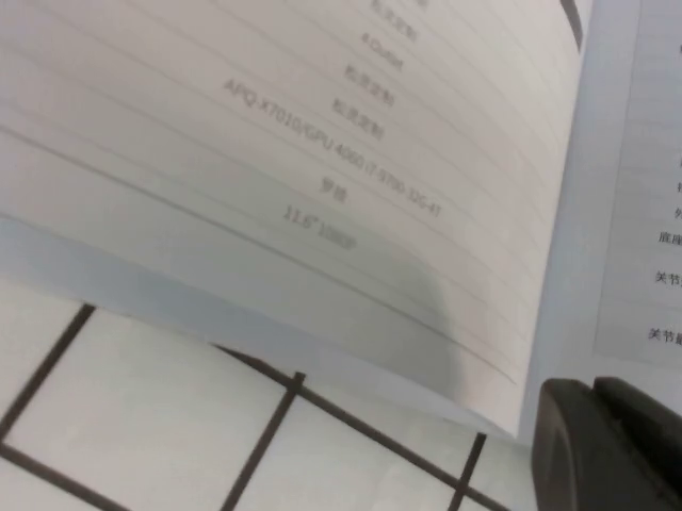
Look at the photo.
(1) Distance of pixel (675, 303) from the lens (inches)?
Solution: 7.7 inches
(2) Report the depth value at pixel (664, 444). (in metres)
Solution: 0.088 metres
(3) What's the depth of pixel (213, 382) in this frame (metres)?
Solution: 0.172 metres
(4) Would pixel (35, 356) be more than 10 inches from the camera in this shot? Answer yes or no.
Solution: no
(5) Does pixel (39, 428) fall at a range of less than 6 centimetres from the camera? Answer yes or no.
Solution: no
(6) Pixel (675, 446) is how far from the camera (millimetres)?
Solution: 87 millimetres
